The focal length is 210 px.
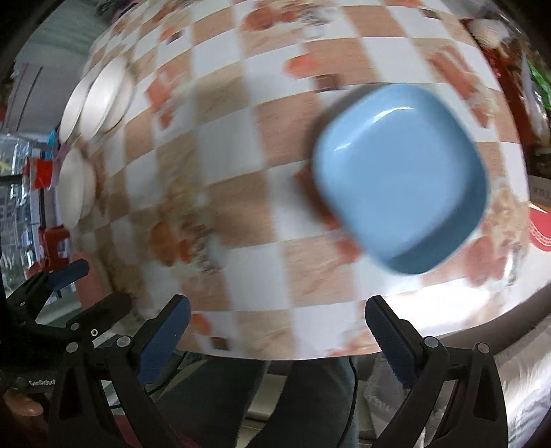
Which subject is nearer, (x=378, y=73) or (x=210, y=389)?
(x=378, y=73)

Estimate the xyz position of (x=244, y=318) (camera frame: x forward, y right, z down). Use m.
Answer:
(0.182, -0.027, 0.076)

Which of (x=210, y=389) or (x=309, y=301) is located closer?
(x=309, y=301)

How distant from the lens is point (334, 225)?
149mm

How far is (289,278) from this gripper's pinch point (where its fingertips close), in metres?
0.037

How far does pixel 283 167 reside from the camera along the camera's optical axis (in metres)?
0.150

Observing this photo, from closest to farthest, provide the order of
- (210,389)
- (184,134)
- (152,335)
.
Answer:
(152,335) < (184,134) < (210,389)

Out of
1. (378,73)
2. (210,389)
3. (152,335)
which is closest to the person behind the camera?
(152,335)

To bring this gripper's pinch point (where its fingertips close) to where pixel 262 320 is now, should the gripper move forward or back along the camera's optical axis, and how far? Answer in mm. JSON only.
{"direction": "forward", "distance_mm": 48}

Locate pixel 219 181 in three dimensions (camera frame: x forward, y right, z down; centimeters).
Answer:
(16.4, -4.5, -4.3)

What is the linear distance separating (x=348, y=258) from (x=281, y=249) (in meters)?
0.052

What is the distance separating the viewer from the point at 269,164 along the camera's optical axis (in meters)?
0.152

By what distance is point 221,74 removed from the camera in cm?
14.5

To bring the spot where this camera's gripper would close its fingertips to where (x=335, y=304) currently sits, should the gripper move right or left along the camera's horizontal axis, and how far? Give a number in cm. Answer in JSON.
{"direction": "right", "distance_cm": 4.8}

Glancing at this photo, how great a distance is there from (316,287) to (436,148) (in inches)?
5.73

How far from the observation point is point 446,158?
11.3 cm

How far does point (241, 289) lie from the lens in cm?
17.7

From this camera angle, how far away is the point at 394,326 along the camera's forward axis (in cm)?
7.3

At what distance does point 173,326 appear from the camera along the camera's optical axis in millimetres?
87

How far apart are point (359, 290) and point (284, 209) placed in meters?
0.086

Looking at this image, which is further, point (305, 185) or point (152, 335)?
point (305, 185)

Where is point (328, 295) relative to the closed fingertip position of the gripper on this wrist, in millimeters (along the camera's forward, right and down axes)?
(31, 41, 11)

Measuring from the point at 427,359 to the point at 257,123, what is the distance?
0.576 ft

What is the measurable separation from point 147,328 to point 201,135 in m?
0.153

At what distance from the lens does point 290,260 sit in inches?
6.38

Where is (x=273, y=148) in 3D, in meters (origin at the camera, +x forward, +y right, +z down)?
(0.149, -0.001, -0.065)

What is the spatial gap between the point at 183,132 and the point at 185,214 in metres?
0.077
